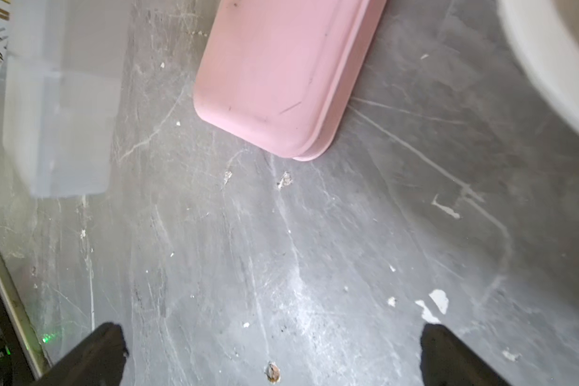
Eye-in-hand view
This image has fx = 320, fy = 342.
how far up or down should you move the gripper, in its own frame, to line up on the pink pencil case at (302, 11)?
up 0.078 meters
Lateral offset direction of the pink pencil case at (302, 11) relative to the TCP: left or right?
right
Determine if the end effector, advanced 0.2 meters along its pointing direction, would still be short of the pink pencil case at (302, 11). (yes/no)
no
